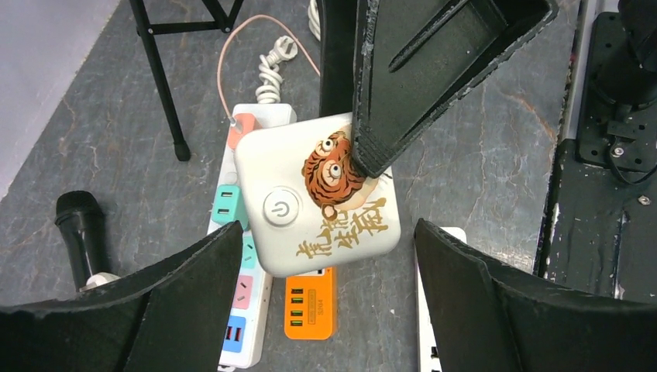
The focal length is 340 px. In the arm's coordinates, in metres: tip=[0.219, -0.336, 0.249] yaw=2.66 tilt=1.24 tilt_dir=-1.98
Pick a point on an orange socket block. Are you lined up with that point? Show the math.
Orange socket block: pixel (311, 288)
Spot straight below the gripper: (329, 228)
Error right in the image ≈ -0.065 m
Error up in the image ≈ -0.014 m
Image right, in the arm's axes = (cos(yaw), sin(yaw)) = (cos(2.66), sin(2.66)) = (-0.886, 0.463)
Image up, in the arm's axes = (-sin(yaw), cos(yaw)) = (-0.463, -0.886)
Move = error right × image right + error up × image up = -0.065 × (-0.886, 0.463) + (-0.014) × (-0.463, -0.886) = (0.064, -0.018) m
Goal = tip + move = (0.219, -0.336) + (0.064, -0.018) = (0.283, -0.354) m
Length of the move = √(0.064² + (-0.018)²) = 0.066 m
Lined up (within 0.02 m)? 0.066 ≥ 0.02, so no
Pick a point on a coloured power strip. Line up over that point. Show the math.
Coloured power strip: pixel (270, 115)
Spot straight below the gripper: (329, 228)
Error right in the image ≈ -0.118 m
Error up in the image ≈ 0.192 m
Image right, in the arm's axes = (cos(yaw), sin(yaw)) = (cos(2.66), sin(2.66)) = (-0.886, 0.463)
Image up, in the arm's axes = (-sin(yaw), cos(yaw)) = (-0.463, -0.886)
Move = error right × image right + error up × image up = -0.118 × (-0.886, 0.463) + 0.192 × (-0.463, -0.886) = (0.016, -0.225) m
Goal = tip + move = (0.219, -0.336) + (0.016, -0.225) = (0.235, -0.561) m
Length of the move = √(0.016² + (-0.225)²) = 0.226 m
Lined up before moving (within 0.02 m)? 0.226 ≥ 0.02, so no
